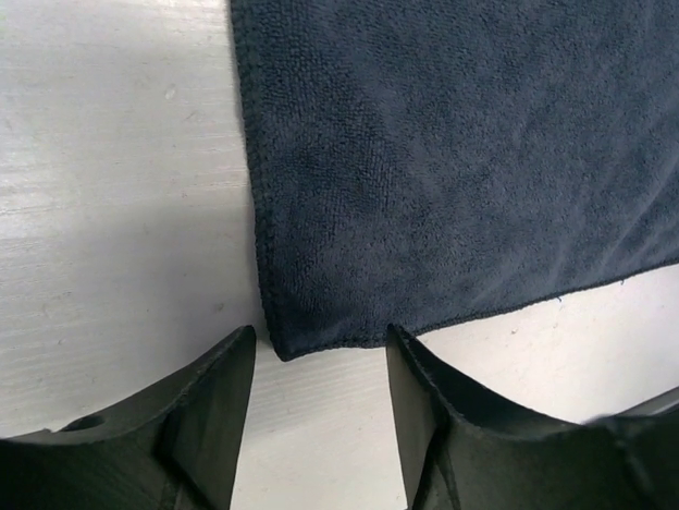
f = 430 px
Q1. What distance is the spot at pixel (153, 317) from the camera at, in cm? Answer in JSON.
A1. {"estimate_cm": 13.3}

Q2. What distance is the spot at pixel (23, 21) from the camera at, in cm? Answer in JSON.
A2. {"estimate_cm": 9.3}

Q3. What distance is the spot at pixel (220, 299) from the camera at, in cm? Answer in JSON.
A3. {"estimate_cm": 14.0}

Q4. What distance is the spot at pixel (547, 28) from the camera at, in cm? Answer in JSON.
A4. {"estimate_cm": 14.7}

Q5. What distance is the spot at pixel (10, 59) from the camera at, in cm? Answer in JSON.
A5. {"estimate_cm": 9.5}

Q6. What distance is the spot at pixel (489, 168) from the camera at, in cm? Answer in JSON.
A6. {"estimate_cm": 16.3}

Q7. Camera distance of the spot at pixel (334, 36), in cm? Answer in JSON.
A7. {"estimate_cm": 12.0}

